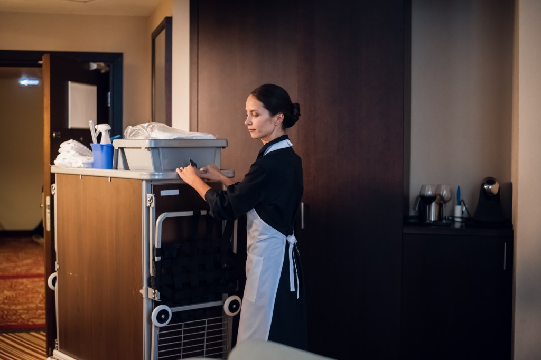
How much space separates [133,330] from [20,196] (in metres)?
6.26

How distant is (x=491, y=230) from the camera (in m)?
2.80

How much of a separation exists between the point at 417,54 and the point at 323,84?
67 centimetres

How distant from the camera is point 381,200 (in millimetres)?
2957

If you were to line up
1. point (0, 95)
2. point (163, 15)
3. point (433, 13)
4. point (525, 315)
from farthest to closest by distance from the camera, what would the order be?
1. point (0, 95)
2. point (163, 15)
3. point (433, 13)
4. point (525, 315)

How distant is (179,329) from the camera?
7.59ft

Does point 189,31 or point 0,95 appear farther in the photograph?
point 0,95

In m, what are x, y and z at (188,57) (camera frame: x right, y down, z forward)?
(-0.54, -0.81, 3.68)

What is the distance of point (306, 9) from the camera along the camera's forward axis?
303 cm

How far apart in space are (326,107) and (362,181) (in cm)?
45

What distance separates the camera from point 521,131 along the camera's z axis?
8.93 feet

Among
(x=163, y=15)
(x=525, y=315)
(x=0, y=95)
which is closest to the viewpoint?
(x=525, y=315)

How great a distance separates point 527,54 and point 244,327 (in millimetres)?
1876

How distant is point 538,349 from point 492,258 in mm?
478

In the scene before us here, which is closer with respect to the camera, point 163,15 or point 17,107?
point 163,15

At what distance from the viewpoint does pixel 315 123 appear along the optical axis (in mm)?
3027

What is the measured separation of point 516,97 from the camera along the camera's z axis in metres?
2.77

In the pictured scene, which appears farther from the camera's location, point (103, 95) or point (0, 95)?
point (0, 95)

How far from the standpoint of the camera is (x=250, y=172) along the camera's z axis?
2.11 m

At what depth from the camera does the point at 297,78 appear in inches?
121

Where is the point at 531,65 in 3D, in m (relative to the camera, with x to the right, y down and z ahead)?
(1.27, -0.56, 2.71)

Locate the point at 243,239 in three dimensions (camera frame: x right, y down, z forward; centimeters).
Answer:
(-12, 27, 252)

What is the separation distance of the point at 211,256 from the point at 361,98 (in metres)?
1.24
